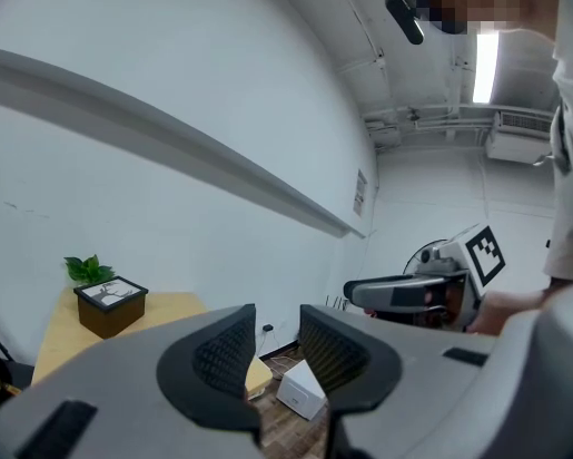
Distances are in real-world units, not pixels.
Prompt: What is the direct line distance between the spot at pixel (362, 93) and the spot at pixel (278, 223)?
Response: 210 centimeters

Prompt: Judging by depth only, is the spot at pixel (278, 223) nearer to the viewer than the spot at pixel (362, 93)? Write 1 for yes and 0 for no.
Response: 1

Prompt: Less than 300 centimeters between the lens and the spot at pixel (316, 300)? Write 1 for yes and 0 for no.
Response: 1

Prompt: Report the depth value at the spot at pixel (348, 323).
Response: 8 centimeters

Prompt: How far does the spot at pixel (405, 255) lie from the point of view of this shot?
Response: 225 centimeters

